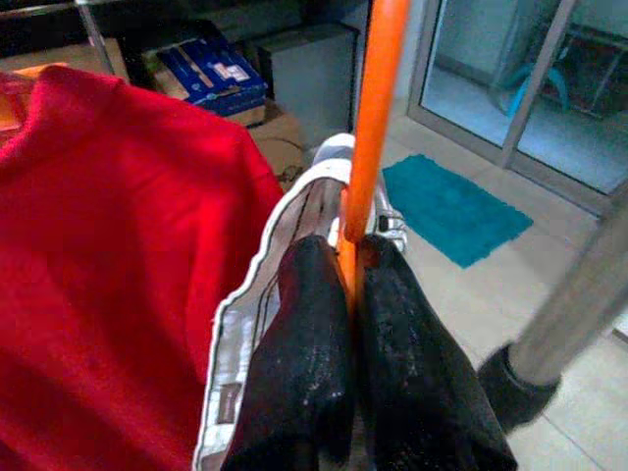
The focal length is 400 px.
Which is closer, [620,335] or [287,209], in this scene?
[287,209]

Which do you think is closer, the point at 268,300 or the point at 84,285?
the point at 268,300

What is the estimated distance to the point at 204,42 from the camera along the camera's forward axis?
106.7cm

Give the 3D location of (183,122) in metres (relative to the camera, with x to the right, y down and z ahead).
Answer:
(-0.090, -0.076, 0.271)

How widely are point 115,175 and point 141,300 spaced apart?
13.6 centimetres

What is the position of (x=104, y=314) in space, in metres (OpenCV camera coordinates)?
(-0.184, 0.072, 0.344)

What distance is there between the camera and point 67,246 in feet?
0.943

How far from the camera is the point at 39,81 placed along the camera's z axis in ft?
0.705

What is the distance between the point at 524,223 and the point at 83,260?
1248 millimetres

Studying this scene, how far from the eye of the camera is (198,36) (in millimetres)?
1075

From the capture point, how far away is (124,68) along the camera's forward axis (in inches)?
35.77

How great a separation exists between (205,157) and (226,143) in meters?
0.018

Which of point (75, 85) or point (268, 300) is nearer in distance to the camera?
point (268, 300)

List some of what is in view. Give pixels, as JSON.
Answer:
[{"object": "teal mat", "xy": [456, 210]}]

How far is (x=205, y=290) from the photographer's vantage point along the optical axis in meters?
0.341

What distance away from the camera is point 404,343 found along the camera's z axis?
0.200ft

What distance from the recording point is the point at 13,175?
22.2 cm
